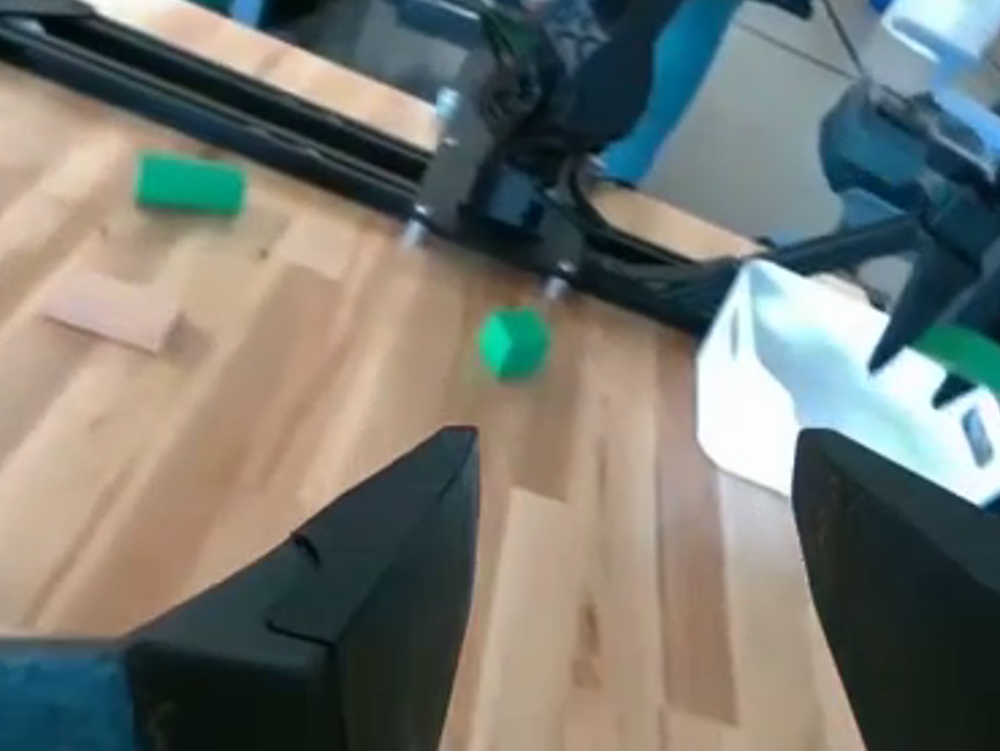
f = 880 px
Query: To set a sponge in the same half of the image as the pale wood block seen at (93, 302), should the robot put it in the right or left half?
Result: Left.
Query: If this photo were mirrored left to right, would the pale wood block seen at (93, 302) end up on the left half?
Result: No.
